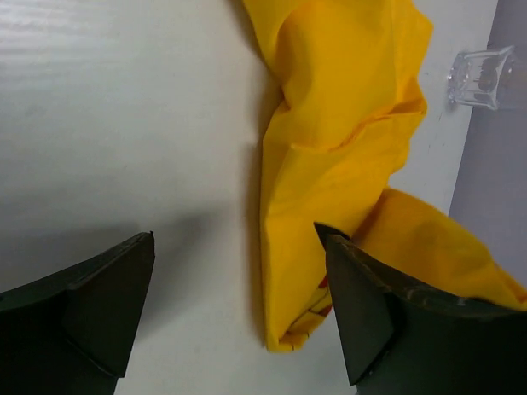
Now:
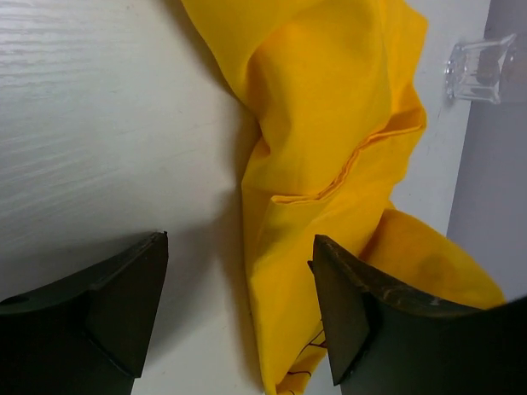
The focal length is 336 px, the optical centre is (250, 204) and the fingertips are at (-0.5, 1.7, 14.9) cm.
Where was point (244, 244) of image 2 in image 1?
[261, 186]
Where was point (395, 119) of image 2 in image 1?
[398, 107]
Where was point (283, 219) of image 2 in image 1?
[299, 165]
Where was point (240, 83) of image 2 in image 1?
[270, 49]
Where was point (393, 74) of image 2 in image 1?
[399, 67]
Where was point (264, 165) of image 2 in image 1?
[285, 119]
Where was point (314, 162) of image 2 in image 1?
[327, 120]
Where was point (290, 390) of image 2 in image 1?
[290, 343]
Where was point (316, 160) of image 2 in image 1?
[330, 119]
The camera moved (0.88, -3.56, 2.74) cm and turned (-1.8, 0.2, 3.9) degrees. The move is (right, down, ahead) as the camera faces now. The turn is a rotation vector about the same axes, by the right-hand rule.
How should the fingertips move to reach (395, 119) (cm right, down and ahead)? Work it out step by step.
In image 1: (398, 107)
Lens distortion: small
Corrected for the turn = (398, 107) rotated by (1.8, -0.2, -3.9) degrees = (391, 86)
Shift in y = 86 - 119 = -33 px
Pixels from centre = 86 - 204 = -118 px
Depth = (focal length * move down - pixels from centre * move ahead) / shift = (336 * (-3.56) - (-118) * 2.74) / (-33) = (-1196.16 - (-323.32)) / (-33) = -872.84 / (-33) = 26.4 cm
Right of the camera = (x - centre x) * depth / focal length = (395 - 250) * 26.4 / 336 = 11.4 cm
Down from the camera = (y - centre y) * depth / focal length = (119 - 204) * 26.4 / 336 = -6.7 cm
Offset = (right, down, depth) - fingertips = (11.4, -6.7, 26.4) - (-0.5, 1.7, 14.9) = (11.9, -8.4, 11.5) cm
Between the fingers? no
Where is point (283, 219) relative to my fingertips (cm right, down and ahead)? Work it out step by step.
In image 1: (299, 165)
Lens distortion: small
Corrected for the turn = (299, 165) rotated by (1.8, -0.2, -3.9) degrees = (295, 151)
Shift in y = 151 - 219 = -68 px
Pixels from centre = 151 - 204 = -53 px
Depth = (focal length * move down - pixels from centre * move ahead) / shift = (336 * (-3.56) - (-53) * 2.74) / (-68) = (-1196.16 - (-145.22)) / (-68) = -1050.94 / (-68) = 15.5 cm
Right of the camera = (x - centre x) * depth / focal length = (283 - 250) * 15.5 / 336 = 1.5 cm
Down from the camera = (y - centre y) * depth / focal length = (219 - 204) * 15.5 / 336 = 0.7 cm
Offset = (right, down, depth) - fingertips = (1.5, 0.7, 15.5) - (-0.5, 1.7, 14.9) = (2.0, -1.0, 0.6) cm
Between the fingers? maybe
